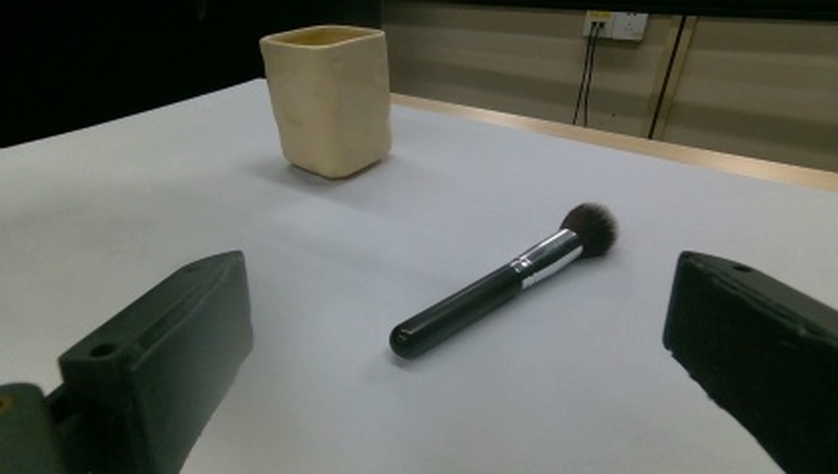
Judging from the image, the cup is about 13.8 cm long.
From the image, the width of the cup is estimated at 9.5 cm.
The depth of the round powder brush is 23.1 cm.
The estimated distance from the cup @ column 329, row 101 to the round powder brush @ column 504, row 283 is 19.5 cm.
